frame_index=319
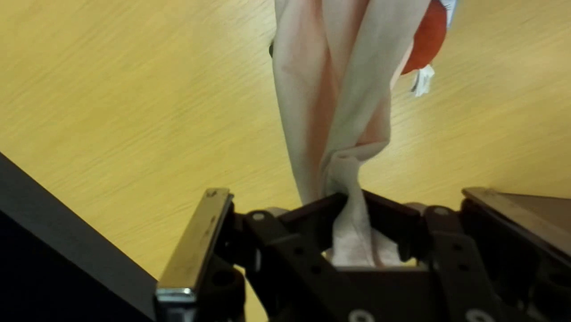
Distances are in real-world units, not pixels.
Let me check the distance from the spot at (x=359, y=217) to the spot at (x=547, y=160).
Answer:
13.3 inches
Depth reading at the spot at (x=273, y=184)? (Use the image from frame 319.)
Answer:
16.2 inches
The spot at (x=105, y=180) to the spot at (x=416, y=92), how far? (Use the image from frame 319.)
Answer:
15.5 inches
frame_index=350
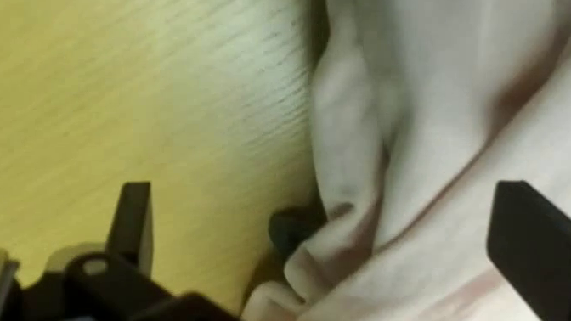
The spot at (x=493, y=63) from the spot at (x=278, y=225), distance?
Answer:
5.4 inches
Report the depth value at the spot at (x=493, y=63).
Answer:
8.2 inches
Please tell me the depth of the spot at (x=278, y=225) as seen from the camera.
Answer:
12.1 inches
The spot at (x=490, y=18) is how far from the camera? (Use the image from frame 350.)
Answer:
8.0 inches
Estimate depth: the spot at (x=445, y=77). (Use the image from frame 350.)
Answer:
8.2 inches
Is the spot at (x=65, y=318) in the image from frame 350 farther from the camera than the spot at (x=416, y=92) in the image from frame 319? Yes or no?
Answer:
no
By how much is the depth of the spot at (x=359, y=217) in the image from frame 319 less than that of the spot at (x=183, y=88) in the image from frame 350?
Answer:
5.3 inches
